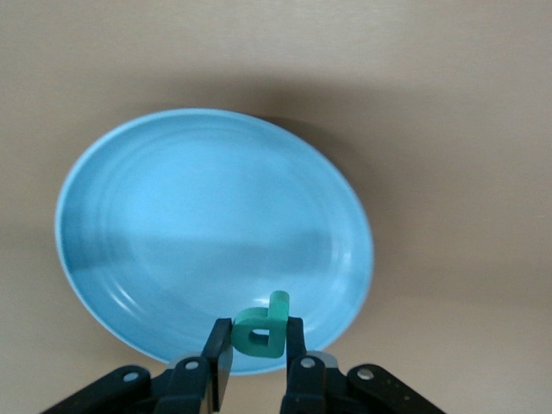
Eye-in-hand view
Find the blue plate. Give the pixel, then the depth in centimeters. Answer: (172, 234), 22.4 centimetres
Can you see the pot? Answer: No
